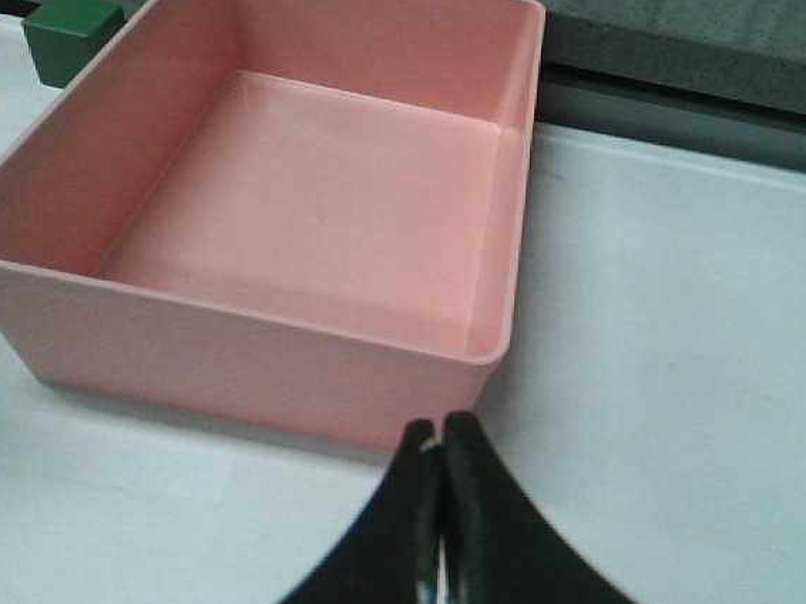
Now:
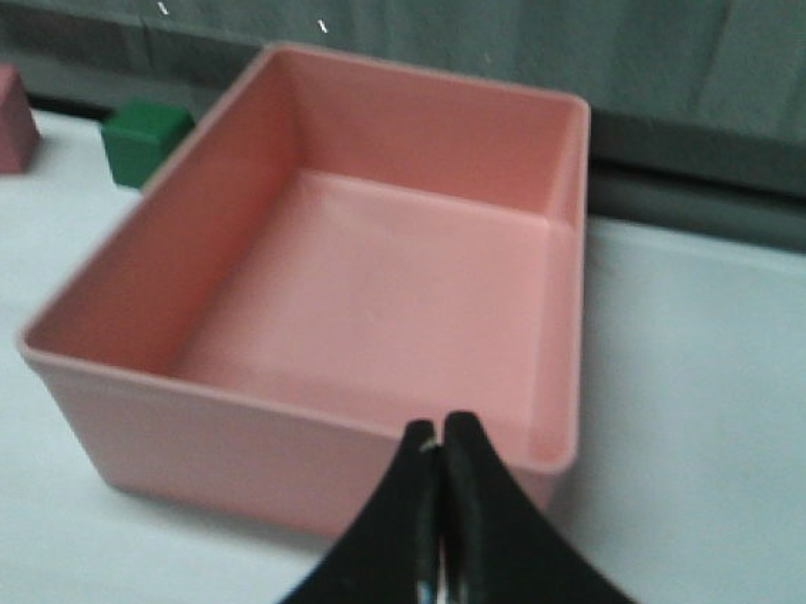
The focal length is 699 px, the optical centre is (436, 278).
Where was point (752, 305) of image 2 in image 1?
[697, 215]
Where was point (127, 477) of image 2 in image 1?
[59, 377]
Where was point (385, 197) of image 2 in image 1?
[331, 102]
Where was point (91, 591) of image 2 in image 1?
[25, 487]
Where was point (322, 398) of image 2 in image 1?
[263, 301]
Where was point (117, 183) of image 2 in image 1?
[42, 80]
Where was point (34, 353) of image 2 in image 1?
out of view
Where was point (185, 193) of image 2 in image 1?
[112, 86]
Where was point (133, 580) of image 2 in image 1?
[67, 476]
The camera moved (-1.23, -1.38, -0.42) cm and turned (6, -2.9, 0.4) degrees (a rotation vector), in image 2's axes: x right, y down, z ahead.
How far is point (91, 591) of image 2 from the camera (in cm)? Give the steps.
In image 1: (25, 487)
Lens distortion: small
Corrected for the turn = (25, 487) rotated by (-6, 2.9, -0.4) degrees = (59, 565)
Parallax in x = 59 − 91 = -32 px
Pixels from centre = 59 − 436 = -377 px
Depth = (focal length × move right − pixels from centre × move ahead) / parallax = (699 × (-1.23) − (-377) × (-0.42)) / (-32) = (-859.77 − 158.34) / (-32) = -1018.11 / (-32) = 31.8 cm
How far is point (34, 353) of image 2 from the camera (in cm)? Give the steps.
In image 1: out of view, so can't triangulate
Estimated depth ≈ 29.5 cm
